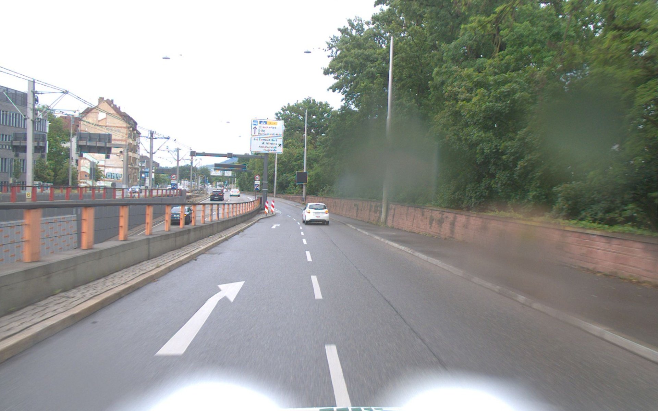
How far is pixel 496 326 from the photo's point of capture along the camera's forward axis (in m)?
6.95

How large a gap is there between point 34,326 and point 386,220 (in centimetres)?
3062

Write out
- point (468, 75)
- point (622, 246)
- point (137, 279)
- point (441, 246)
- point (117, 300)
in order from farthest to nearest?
1. point (468, 75)
2. point (441, 246)
3. point (622, 246)
4. point (137, 279)
5. point (117, 300)

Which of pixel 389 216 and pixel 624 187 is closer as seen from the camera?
pixel 624 187

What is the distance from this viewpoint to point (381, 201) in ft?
125

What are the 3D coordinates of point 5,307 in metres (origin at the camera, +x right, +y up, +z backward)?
(-3.80, -1.16, -6.40)

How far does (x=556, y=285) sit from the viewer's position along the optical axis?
9933 mm

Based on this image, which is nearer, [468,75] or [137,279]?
[137,279]

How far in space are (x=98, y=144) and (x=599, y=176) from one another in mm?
68149

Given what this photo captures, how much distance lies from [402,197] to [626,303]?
27234mm

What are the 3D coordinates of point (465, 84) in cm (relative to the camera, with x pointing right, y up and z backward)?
(580, 496, -2438)

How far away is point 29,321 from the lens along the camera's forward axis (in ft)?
20.1

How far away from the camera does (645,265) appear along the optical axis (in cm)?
1050

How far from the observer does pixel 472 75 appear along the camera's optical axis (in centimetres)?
2205

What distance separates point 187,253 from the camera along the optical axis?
14756 mm

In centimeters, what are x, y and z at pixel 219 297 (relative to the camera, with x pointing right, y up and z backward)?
(-180, -143, -869)

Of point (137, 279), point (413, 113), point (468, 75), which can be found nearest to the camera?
point (137, 279)

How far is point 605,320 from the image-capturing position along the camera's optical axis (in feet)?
22.9

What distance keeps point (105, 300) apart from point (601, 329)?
21.4 ft

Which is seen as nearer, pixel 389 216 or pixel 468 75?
pixel 468 75

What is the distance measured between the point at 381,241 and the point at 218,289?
45.3ft

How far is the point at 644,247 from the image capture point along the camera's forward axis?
10.6 m

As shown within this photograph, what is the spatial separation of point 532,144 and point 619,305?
34.9ft
